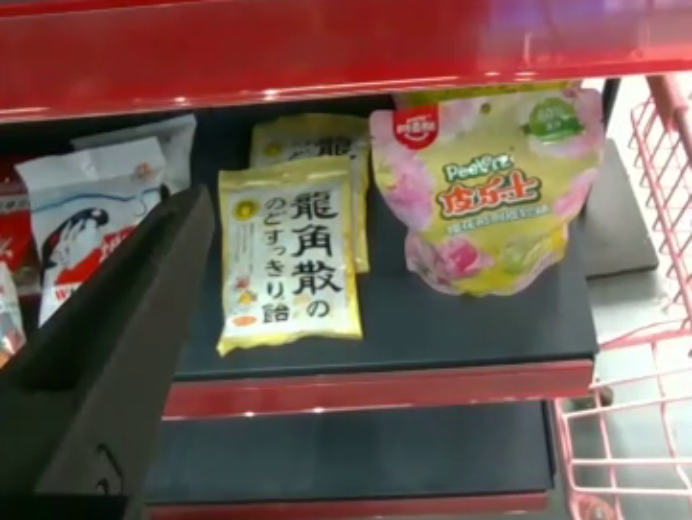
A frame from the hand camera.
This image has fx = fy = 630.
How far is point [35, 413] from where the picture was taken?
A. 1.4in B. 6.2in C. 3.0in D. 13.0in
C
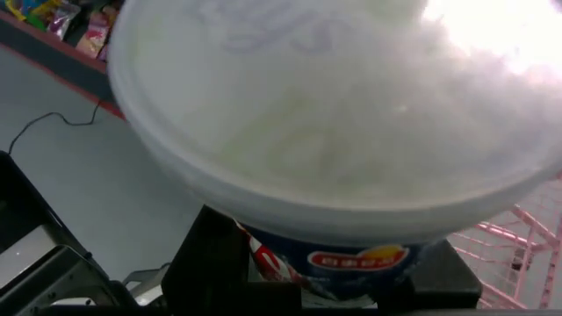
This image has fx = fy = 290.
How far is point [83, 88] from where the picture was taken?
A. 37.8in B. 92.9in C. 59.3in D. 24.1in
C
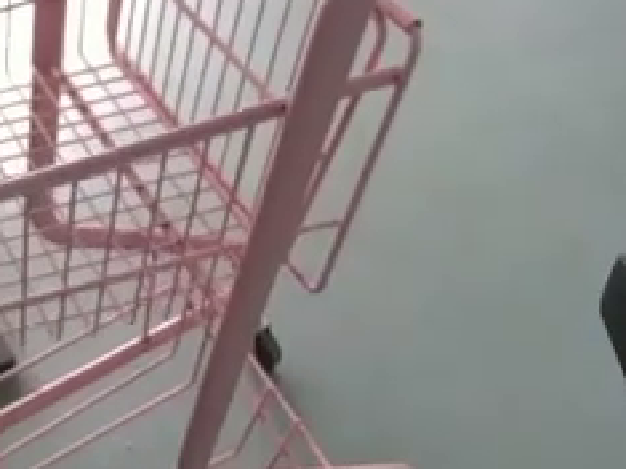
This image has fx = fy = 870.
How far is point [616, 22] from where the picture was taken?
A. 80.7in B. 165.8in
A
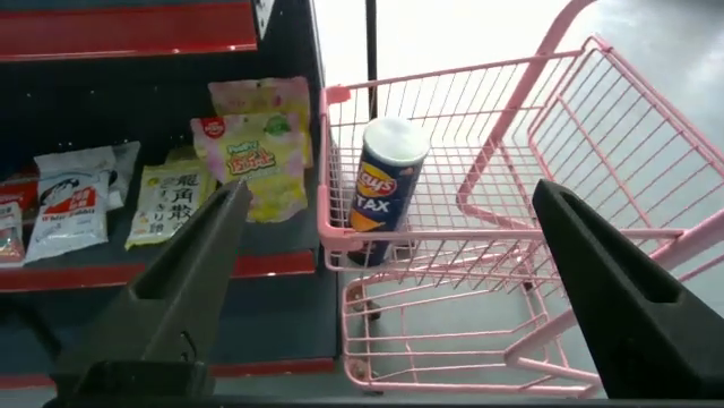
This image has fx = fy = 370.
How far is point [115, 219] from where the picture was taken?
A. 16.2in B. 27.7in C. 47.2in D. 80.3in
B
